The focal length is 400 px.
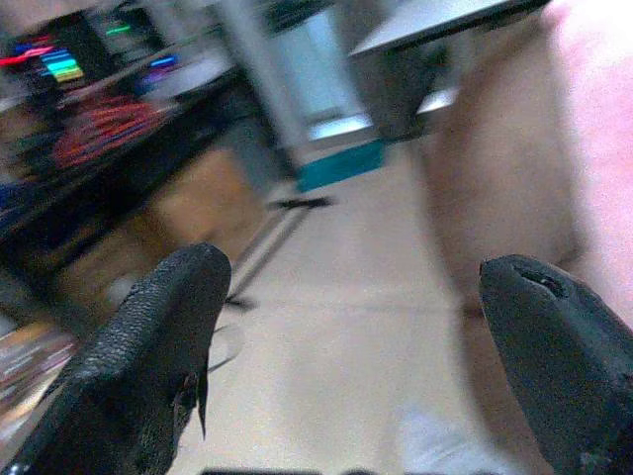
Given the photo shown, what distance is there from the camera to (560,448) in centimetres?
6.9

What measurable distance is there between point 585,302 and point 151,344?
0.239 feet

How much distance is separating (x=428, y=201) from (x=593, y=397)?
0.575 metres

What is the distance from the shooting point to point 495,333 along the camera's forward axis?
0.313 feet

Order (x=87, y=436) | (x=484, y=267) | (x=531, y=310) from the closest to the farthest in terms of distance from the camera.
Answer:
(x=87, y=436), (x=531, y=310), (x=484, y=267)

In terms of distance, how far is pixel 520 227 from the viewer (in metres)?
0.600

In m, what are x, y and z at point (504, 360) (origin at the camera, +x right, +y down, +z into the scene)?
(0.041, 0.028, 0.091)

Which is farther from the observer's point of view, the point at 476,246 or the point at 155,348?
the point at 476,246

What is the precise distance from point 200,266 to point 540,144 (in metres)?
0.662

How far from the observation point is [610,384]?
0.061 meters

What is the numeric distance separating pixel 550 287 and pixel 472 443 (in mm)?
551

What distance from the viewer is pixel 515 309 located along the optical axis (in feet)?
0.275

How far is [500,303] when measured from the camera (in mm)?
90

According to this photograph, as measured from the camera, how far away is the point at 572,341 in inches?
2.60

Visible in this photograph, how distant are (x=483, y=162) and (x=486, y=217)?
80 mm

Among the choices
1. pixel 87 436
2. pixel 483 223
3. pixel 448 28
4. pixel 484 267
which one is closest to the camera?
pixel 87 436

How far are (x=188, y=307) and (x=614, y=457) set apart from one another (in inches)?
2.97

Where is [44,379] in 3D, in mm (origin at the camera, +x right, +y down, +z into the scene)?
(-806, 407, 1152)

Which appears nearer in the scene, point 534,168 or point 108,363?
point 108,363

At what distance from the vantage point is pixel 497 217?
0.583m

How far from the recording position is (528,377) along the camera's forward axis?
0.079 meters

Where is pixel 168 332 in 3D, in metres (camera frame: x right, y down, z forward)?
(-0.026, 0.016, 0.067)

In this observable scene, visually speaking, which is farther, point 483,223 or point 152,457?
point 483,223
